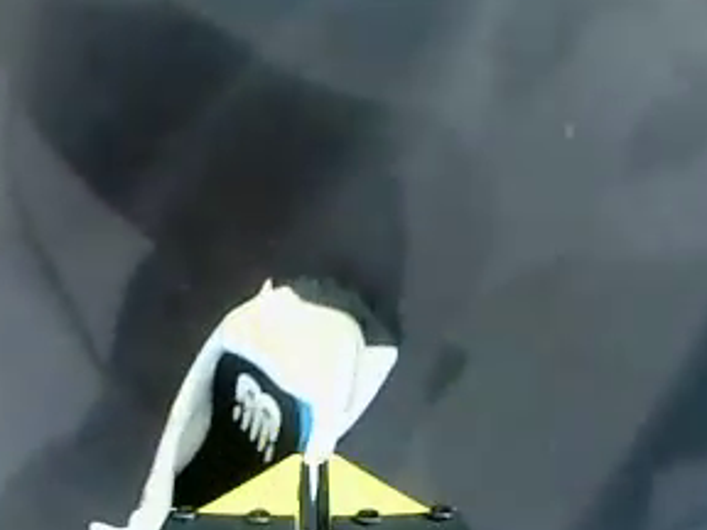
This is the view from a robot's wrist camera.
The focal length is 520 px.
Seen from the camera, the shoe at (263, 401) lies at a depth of 24.3 cm.
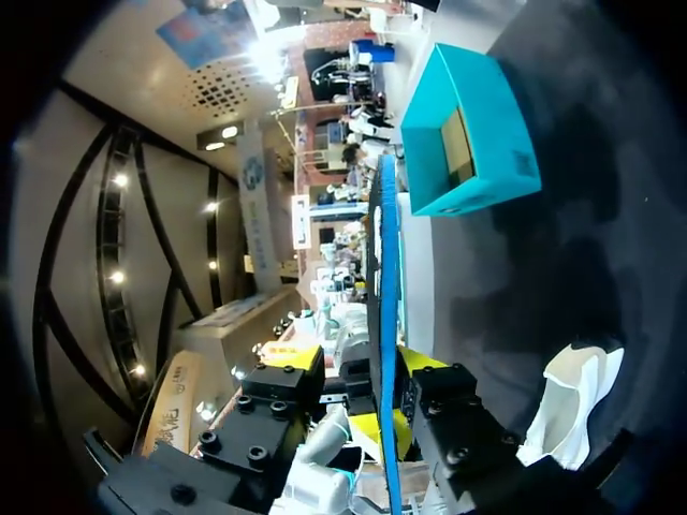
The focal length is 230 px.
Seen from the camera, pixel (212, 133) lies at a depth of 483.1 cm.
